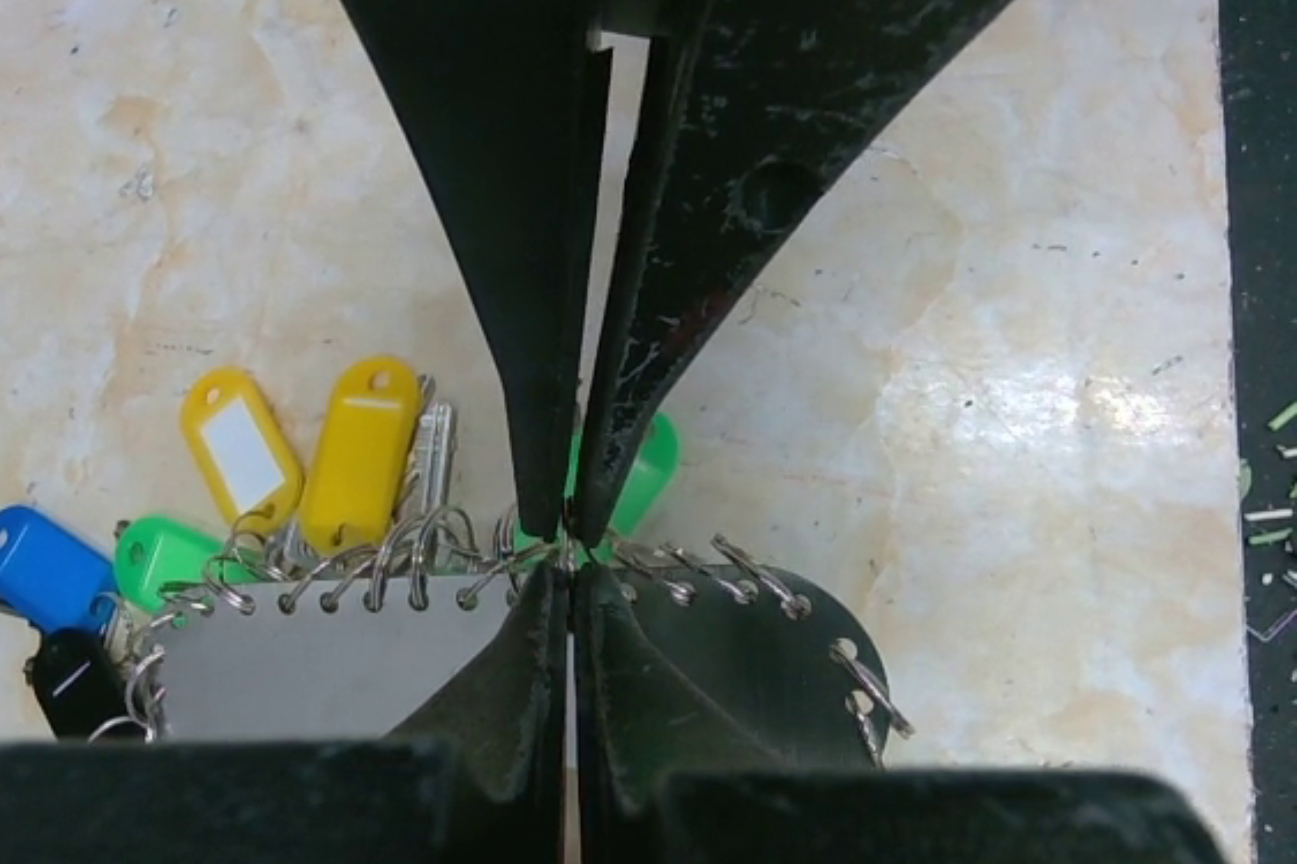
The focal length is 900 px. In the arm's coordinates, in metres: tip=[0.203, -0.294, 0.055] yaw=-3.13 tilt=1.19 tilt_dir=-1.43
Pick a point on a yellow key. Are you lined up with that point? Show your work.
Yellow key: at (358, 471)
Spot straight below the gripper: (642, 621)
Gap right in the picture ≈ -0.061 m
Gap up in the picture ≈ 0.034 m
Picture right, in the arm's axes = (cos(yaw), sin(yaw)) = (cos(-3.13), sin(-3.13)) = (-1.000, -0.012)
Picture up, in the arm's axes = (-sin(yaw), cos(yaw)) = (0.012, -1.000)
Move = gap right × picture right + gap up × picture up = -0.061 × (-1.000, -0.012) + 0.034 × (0.012, -1.000) = (0.061, -0.033) m
Target = tip + move = (0.203, -0.294) + (0.061, -0.033) = (0.264, -0.327) m
Distance to move = √(0.061² + (-0.033)²) = 0.069 m
Lined up (within 0.02 m)? 0.069 ≥ 0.02, so no
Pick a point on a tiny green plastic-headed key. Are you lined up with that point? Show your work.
Tiny green plastic-headed key: at (157, 551)
Spot straight below the gripper: (642, 621)
Gap right in the picture ≈ -0.116 m
Gap up in the picture ≈ 0.019 m
Picture right, in the arm's axes = (cos(yaw), sin(yaw)) = (cos(-3.13), sin(-3.13)) = (-1.000, -0.012)
Picture up, in the arm's axes = (-sin(yaw), cos(yaw)) = (0.012, -1.000)
Move = gap right × picture right + gap up × picture up = -0.116 × (-1.000, -0.012) + 0.019 × (0.012, -1.000) = (0.116, -0.018) m
Target = tip + move = (0.203, -0.294) + (0.116, -0.018) = (0.319, -0.312) m
Distance to move = √(0.116² + (-0.018)²) = 0.117 m
Lined up (within 0.02 m)? 0.117 ≥ 0.02, so no
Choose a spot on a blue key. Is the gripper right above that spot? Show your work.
Blue key: at (44, 570)
Spot straight below the gripper: (642, 621)
Gap right in the picture ≈ -0.149 m
Gap up in the picture ≈ 0.017 m
Picture right, in the arm's axes = (cos(yaw), sin(yaw)) = (cos(-3.13), sin(-3.13)) = (-1.000, -0.012)
Picture up, in the arm's axes = (-sin(yaw), cos(yaw)) = (0.012, -1.000)
Move = gap right × picture right + gap up × picture up = -0.149 × (-1.000, -0.012) + 0.017 × (0.012, -1.000) = (0.149, -0.015) m
Target = tip + move = (0.203, -0.294) + (0.149, -0.015) = (0.352, -0.309) m
Distance to move = √(0.149² + (-0.015)²) = 0.150 m
Lined up (within 0.02 m)? 0.150 ≥ 0.02, so no
